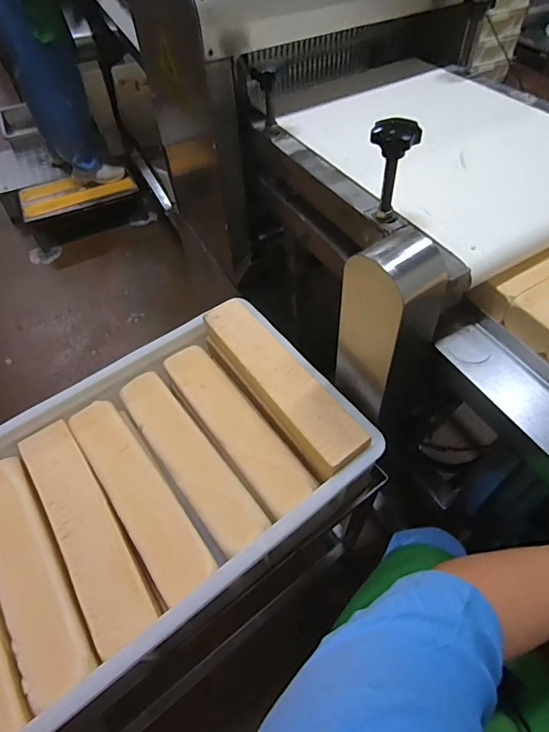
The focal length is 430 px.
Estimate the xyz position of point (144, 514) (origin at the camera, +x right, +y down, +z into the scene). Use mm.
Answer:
(-190, 215, 647)

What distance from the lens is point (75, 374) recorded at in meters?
1.713

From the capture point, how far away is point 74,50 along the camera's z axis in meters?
1.727

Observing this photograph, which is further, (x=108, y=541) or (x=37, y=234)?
(x=37, y=234)

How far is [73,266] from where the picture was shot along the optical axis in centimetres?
203.5

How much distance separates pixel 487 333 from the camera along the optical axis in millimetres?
600

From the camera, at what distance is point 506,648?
0.340 meters

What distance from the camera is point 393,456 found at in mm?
1101

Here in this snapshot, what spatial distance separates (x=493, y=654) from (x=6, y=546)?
2.028 feet

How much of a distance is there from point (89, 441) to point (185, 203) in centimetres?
79.4

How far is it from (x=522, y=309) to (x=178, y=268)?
159.0 centimetres

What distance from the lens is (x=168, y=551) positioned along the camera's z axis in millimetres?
613

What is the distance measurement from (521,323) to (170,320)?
1510 mm

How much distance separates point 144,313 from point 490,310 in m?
1.536

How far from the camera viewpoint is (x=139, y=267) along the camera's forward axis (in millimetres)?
1962

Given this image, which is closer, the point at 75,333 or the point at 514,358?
the point at 514,358

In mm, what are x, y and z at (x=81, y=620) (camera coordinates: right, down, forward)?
(-245, 322, 573)

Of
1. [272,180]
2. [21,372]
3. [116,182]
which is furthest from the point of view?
[116,182]

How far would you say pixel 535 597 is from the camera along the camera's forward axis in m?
0.364

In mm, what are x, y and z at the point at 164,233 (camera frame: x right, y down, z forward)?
(-525, -637, 2033)

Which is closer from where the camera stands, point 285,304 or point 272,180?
point 272,180

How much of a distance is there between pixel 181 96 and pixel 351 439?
2.813 feet

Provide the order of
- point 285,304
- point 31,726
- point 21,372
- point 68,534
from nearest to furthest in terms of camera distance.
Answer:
1. point 31,726
2. point 68,534
3. point 285,304
4. point 21,372
